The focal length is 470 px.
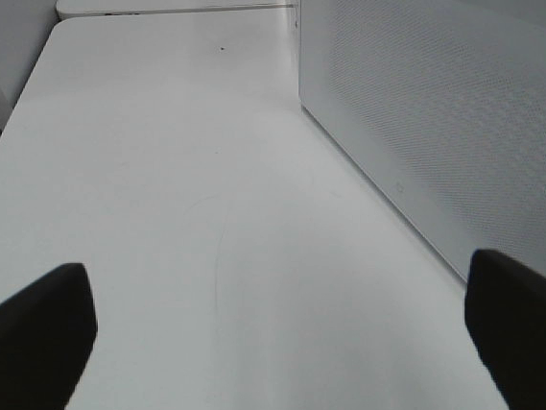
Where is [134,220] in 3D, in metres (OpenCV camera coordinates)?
(-0.131, 0.014, 0.453)

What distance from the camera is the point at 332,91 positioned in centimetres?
46.3

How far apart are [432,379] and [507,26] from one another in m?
0.241

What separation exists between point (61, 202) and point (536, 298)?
0.461 m

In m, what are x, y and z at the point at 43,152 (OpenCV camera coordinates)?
(-0.249, -0.058, 0.522)

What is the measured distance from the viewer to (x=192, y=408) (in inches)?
13.48

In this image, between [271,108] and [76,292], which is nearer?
[76,292]

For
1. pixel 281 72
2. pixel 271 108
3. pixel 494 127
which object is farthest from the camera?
pixel 281 72

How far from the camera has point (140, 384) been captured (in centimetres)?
35.5

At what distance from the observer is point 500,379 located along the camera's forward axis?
10.9cm

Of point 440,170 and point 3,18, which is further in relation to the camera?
point 3,18

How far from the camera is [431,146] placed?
35.5 cm

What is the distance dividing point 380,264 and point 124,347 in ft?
0.714

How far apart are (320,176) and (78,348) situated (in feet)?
1.248

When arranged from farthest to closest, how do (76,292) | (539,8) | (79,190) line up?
1. (79,190)
2. (539,8)
3. (76,292)

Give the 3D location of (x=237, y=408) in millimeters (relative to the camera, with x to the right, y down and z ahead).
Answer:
(-25, 142, 340)

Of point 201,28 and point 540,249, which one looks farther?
point 201,28

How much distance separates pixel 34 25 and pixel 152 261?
17.00 inches

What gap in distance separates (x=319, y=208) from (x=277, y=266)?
74mm

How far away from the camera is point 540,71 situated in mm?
246

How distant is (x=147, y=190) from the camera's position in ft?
1.567

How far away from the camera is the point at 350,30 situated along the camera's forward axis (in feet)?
1.283

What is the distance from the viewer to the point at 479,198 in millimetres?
329
